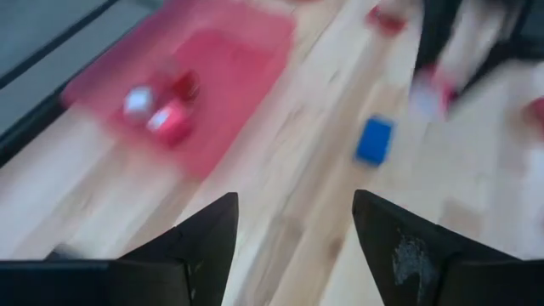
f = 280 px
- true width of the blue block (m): 0.036
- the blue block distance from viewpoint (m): 0.354
